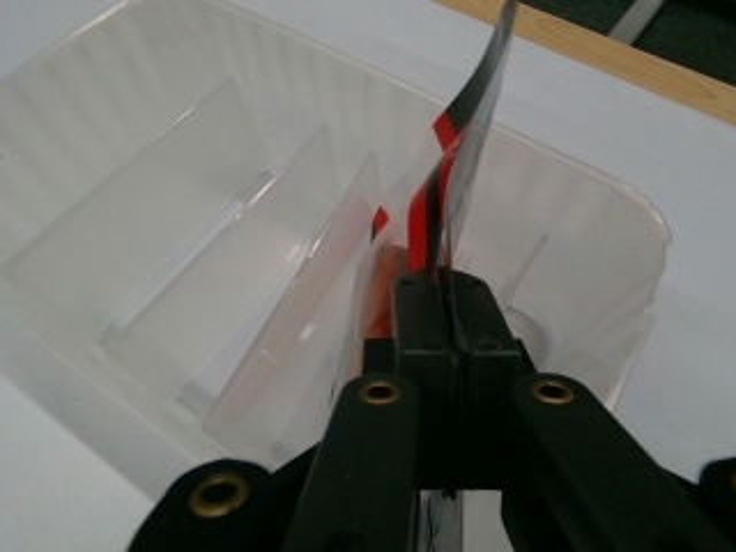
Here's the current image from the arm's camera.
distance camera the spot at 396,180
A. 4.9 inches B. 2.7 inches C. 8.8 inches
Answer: C. 8.8 inches
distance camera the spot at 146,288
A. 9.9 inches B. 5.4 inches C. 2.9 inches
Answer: A. 9.9 inches
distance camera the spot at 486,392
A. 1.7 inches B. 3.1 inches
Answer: B. 3.1 inches
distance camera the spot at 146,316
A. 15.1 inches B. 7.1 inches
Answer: B. 7.1 inches
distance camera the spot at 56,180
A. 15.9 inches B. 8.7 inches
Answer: B. 8.7 inches
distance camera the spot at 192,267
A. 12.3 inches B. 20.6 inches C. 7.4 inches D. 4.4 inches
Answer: C. 7.4 inches
